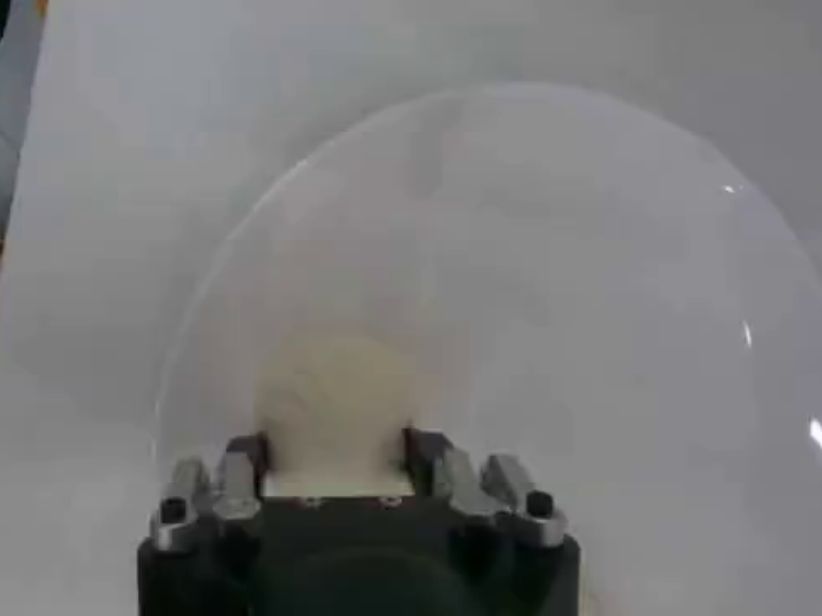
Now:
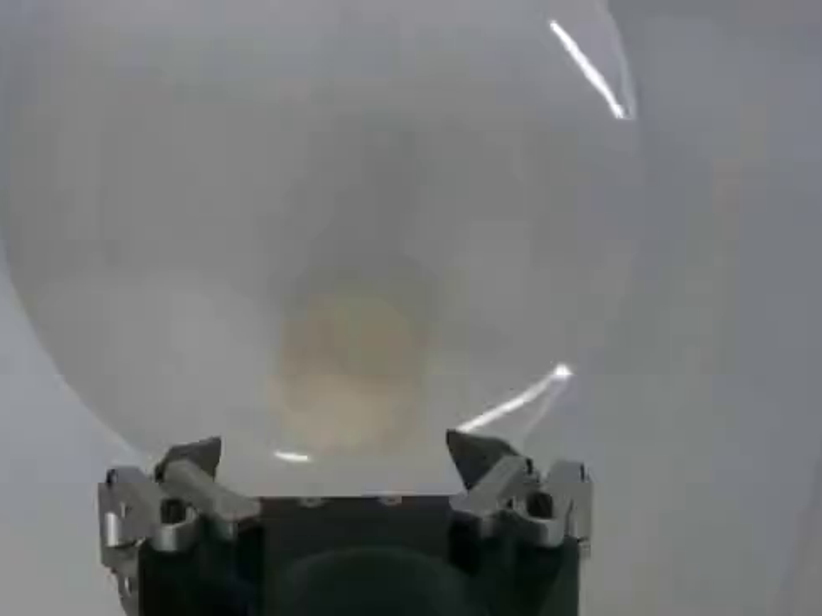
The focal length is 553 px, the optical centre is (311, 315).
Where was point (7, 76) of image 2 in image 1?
[176, 354]
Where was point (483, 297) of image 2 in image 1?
[672, 560]
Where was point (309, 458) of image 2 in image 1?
out of view
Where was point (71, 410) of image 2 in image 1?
out of view
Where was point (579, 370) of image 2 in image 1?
out of view
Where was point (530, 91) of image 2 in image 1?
[721, 337]
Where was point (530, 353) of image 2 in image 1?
out of view
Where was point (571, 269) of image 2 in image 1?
[773, 527]
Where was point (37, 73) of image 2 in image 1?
[207, 347]
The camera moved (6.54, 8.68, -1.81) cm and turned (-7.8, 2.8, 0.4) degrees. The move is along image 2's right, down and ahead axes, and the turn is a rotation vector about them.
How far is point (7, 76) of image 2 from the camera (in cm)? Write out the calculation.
Same point in image 1: (176, 354)
Lens distortion: small
Without the rotation = (176, 354) rotated by (7.8, -2.8, -0.4) degrees = (147, 280)
Disparity in y = 280 - 76 = 204 px
Pixels from centre = 280 - 315 = -35 px
Depth = (focal length × move down - pixels from centre × move ahead) / disparity = (553 × 8.68 - (-35) × (-1.81)) / 204 = (4800.04 - 63.35) / 204 = 4736.69 / 204 = 23.2 cm
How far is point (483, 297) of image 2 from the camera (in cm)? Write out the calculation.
Same point in image 1: (672, 560)
Lens distortion: small
Without the rotation = (672, 560) rotated by (7.8, -2.8, -0.4) degrees = (620, 467)
Disparity in y = 467 - 297 = 170 px
Pixels from centre = 467 - 315 = 152 px
Depth = (focal length × move down - pixels from centre × move ahead) / disparity = (553 × 8.68 - 152 × (-1.81)) / 170 = (4800.04 - (-275.12)) / 170 = 5075.16 / 170 = 29.9 cm
